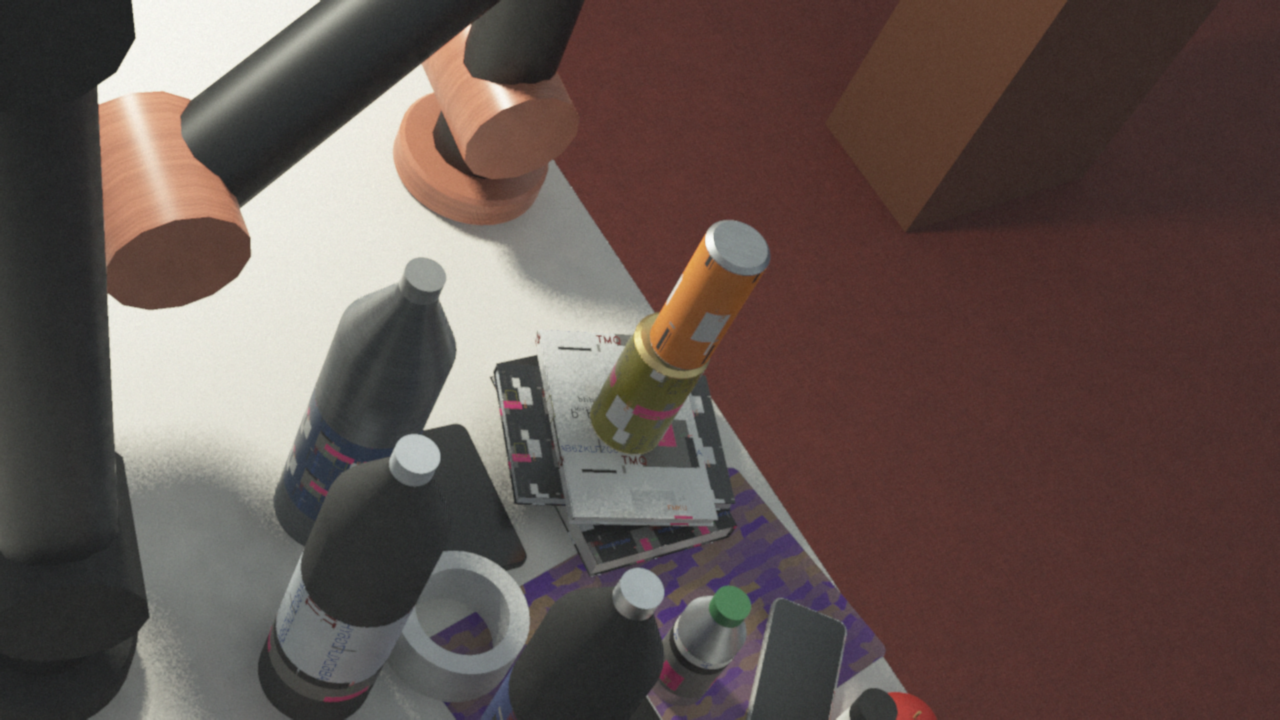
I'm wondering whether the can @ 709,294 is less wide than 0.11 ft.
Answer:
No.
